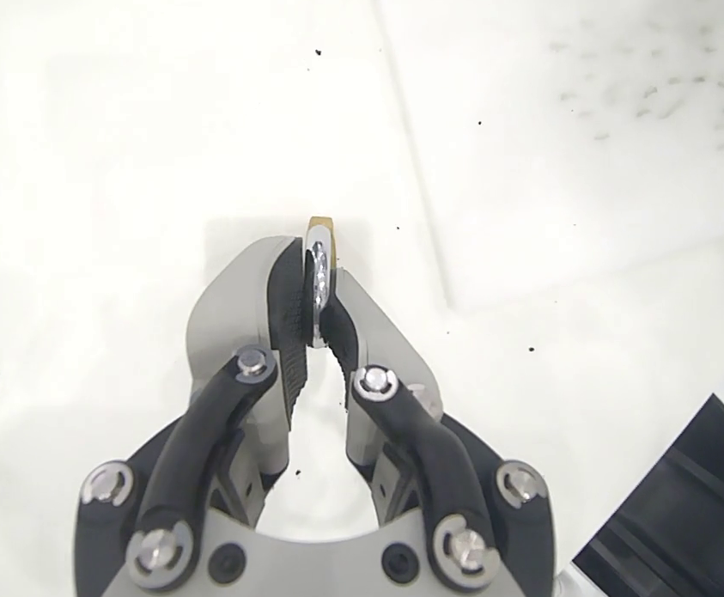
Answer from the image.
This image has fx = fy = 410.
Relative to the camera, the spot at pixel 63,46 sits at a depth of 14.0 centimeters.
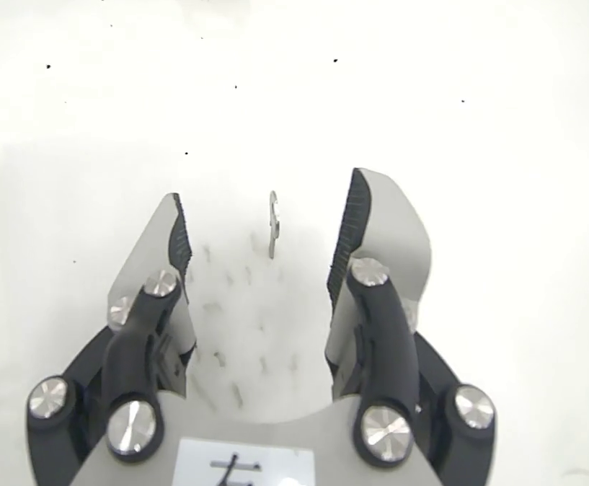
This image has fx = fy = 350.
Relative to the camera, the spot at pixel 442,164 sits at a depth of 19.4 centimeters.
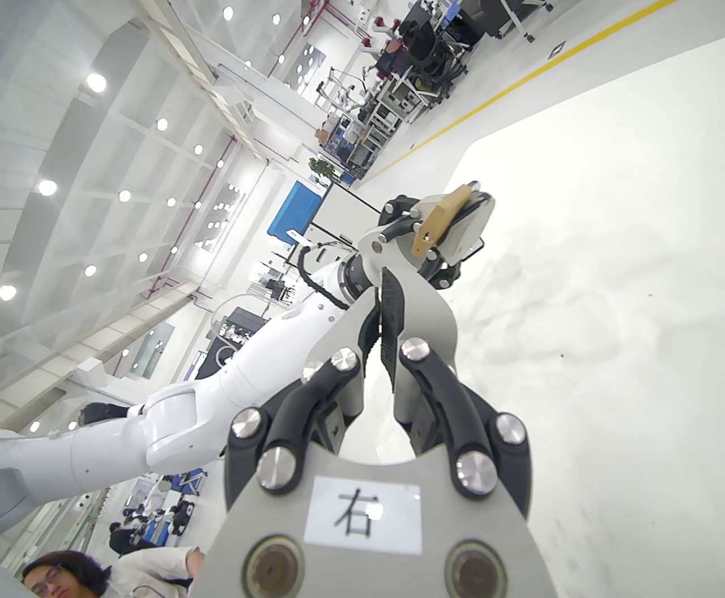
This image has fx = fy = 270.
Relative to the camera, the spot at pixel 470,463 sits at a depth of 6.1 centimeters.
